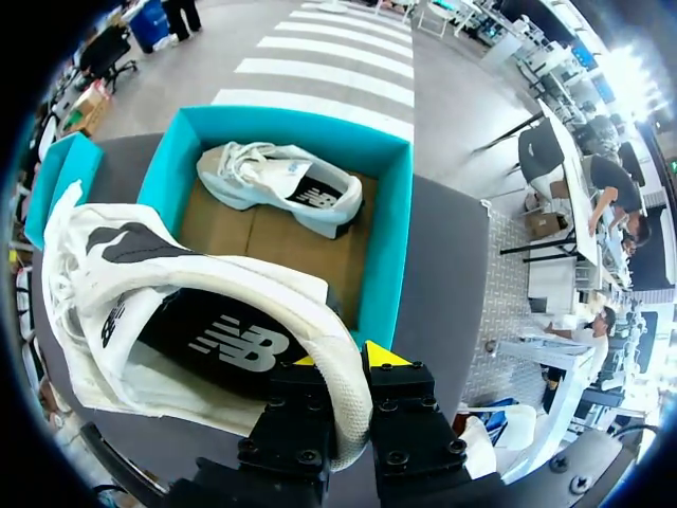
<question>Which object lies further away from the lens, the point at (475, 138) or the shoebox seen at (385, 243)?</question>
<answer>the point at (475, 138)</answer>
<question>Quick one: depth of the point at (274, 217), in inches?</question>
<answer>14.3 in</answer>
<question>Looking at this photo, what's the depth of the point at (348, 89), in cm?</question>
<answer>119.5 cm</answer>
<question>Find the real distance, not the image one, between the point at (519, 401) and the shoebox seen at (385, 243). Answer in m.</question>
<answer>2.646 m</answer>
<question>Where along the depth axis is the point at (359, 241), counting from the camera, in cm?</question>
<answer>39.9 cm</answer>
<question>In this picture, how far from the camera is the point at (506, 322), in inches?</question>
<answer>58.8 in</answer>
